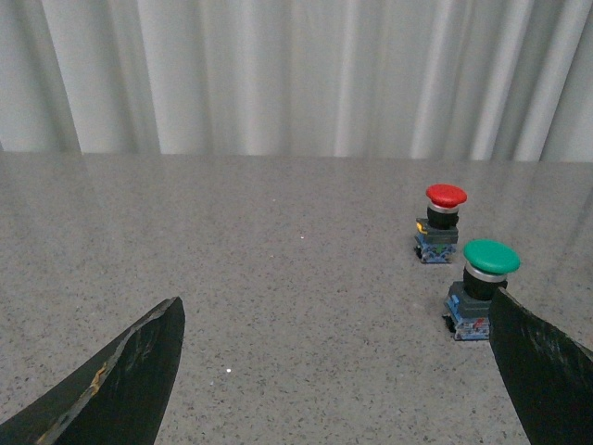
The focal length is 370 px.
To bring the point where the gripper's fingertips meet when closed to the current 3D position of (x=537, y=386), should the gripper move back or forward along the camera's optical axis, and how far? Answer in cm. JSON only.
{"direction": "back", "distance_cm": 2.1}

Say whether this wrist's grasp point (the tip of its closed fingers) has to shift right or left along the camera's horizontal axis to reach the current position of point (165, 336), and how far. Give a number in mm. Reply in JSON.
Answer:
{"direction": "left", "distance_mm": 41}

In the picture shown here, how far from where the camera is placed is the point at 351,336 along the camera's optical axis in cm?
29.4

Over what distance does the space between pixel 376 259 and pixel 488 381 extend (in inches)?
6.30

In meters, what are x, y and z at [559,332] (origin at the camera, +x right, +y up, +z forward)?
(0.059, -0.023, 0.082)

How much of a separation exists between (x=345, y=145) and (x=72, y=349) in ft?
1.733

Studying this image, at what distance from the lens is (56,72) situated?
647 mm

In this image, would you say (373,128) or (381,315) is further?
(373,128)

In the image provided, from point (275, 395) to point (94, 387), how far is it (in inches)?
7.88

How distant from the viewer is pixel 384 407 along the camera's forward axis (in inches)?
9.43

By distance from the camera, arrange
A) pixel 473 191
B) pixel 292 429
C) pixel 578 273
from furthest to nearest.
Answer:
pixel 473 191, pixel 578 273, pixel 292 429

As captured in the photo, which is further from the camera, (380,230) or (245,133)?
(245,133)

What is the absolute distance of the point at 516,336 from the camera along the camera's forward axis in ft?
0.286

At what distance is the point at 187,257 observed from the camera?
1.280 feet

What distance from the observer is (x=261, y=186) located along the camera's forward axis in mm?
560

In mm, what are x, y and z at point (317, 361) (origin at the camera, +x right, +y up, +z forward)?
(16, -98, 272)

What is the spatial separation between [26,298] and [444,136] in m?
0.662

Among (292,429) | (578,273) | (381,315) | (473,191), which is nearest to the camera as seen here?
(292,429)

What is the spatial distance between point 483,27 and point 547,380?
2.200 ft

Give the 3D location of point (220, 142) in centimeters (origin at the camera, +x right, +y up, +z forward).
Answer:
(-14.4, 16.2, 69.7)

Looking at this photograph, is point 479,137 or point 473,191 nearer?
point 473,191

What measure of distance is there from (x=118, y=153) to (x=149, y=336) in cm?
71.1

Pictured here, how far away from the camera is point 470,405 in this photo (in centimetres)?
24.1

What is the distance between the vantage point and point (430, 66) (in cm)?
60.4

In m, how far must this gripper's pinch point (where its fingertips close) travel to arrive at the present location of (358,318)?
0.222

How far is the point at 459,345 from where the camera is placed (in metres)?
0.286

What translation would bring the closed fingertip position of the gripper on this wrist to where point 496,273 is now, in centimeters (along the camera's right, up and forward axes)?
(13.0, -1.4, 15.7)
